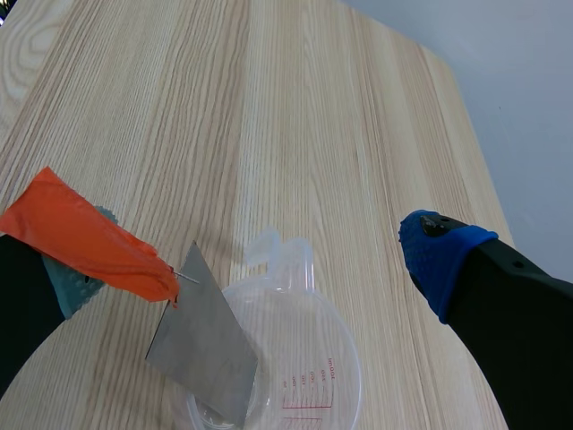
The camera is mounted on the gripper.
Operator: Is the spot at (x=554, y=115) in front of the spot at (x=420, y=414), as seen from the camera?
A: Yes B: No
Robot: B
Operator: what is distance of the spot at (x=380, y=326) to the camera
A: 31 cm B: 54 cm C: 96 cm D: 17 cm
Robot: A
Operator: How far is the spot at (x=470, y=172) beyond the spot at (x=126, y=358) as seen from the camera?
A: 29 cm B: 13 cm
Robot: A
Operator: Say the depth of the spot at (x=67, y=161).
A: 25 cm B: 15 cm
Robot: A
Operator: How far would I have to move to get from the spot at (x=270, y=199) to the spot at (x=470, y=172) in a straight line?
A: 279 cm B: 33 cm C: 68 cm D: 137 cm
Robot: B
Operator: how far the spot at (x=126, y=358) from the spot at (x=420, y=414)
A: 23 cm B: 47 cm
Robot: A
